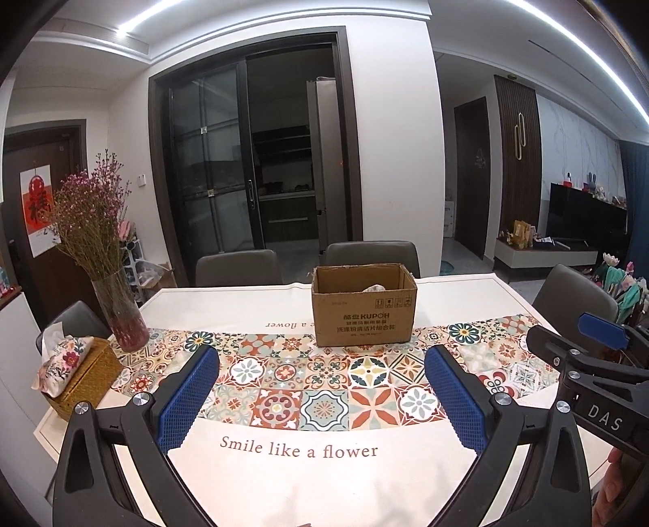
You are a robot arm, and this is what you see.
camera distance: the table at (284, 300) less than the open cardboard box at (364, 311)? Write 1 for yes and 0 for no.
0

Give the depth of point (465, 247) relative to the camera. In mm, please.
Estimated at 3214mm.

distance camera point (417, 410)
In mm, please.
It's 392mm away.

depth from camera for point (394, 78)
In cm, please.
Depth: 118.7cm.

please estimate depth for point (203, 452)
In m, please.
Estimated at 0.326m.

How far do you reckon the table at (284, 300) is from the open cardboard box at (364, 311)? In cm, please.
~35.5cm

